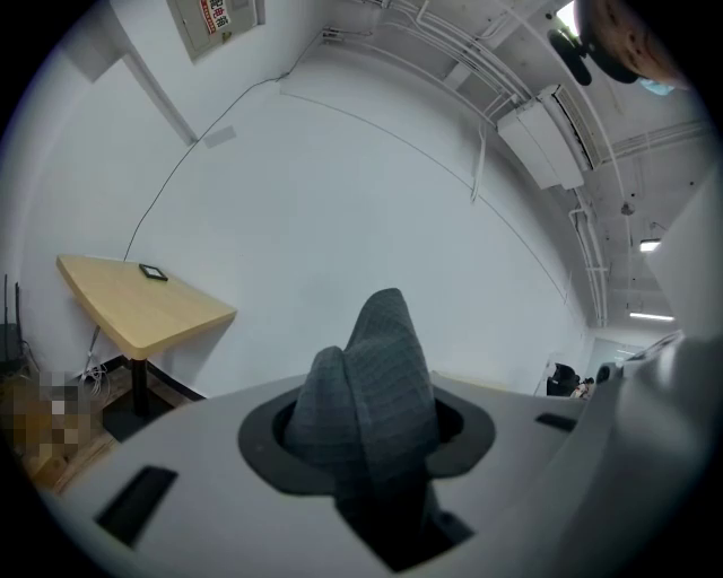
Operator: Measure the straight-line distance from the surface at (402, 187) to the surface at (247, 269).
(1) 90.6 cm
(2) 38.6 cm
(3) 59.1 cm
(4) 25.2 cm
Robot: 1
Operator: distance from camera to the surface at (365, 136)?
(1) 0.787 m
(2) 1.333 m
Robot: 1
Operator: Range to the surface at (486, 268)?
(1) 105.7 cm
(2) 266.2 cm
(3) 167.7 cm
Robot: 1
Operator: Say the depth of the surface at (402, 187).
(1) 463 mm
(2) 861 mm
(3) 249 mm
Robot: 2
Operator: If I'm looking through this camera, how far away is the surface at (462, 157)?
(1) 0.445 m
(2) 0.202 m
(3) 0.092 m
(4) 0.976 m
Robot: 4
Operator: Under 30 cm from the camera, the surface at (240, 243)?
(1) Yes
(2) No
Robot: 2
